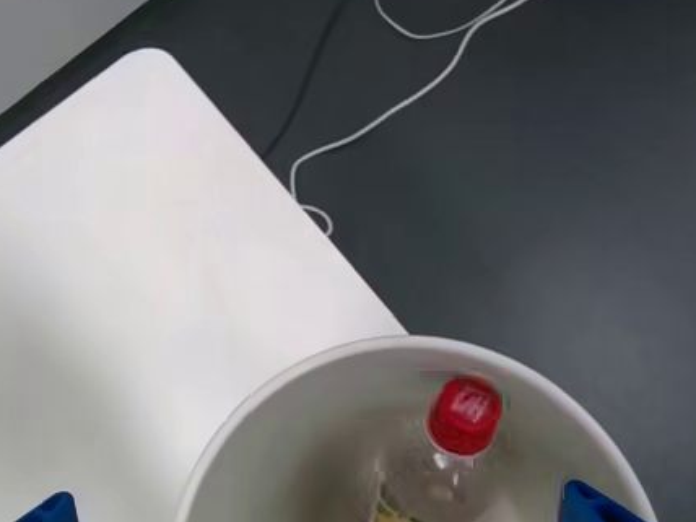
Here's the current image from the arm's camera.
Viewed in portrait after an anticlockwise quarter-turn, does the red cap located at (462,415) lie toward the top or bottom?

top

Is the red cap located at (462,415) lost if only the right half of the frame is kept?

no

